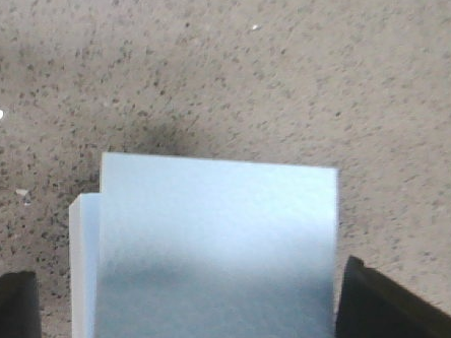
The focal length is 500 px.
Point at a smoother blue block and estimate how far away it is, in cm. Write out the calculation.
Pixel: (213, 305)
Endpoints: (97, 282), (331, 288)
Size in pixels = sqrt((331 - 97)^2 + (288 - 282)^2) = 234 px
Actual size: about 5.9 cm
Distance = focal length * actual size / size in pixels = 500 * 5.9 / 234 = 12.6 cm
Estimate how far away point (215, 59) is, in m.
0.261
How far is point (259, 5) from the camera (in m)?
0.272
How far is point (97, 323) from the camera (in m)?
0.113
